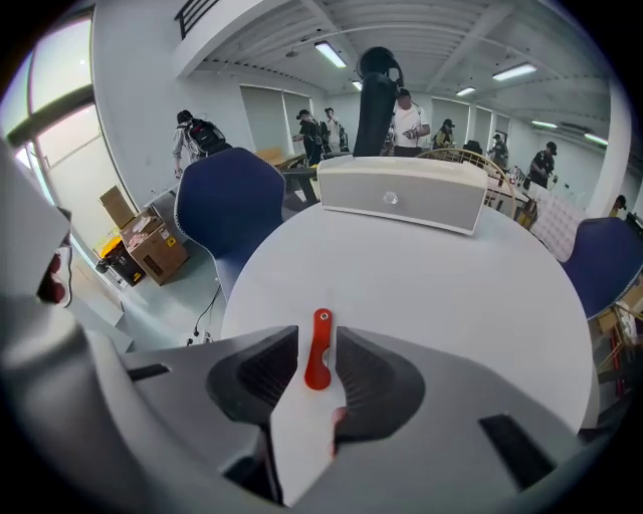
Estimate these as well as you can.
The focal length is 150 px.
which nearer pixel column 345, row 323 vs pixel column 215, row 166: pixel column 345, row 323
depth of pixel column 339, row 185 (cm): 22.2
deeper object, pixel column 194, row 318 vs pixel column 423, row 233: pixel column 194, row 318
pixel column 295, row 125 depth value (cm): 371.1
pixel column 378, row 279 depth (cm): 14.2
line length pixel column 345, row 323 to pixel column 295, row 125 (cm): 535.5
d(pixel column 423, row 233, pixel column 215, row 166) (cm): 69.7
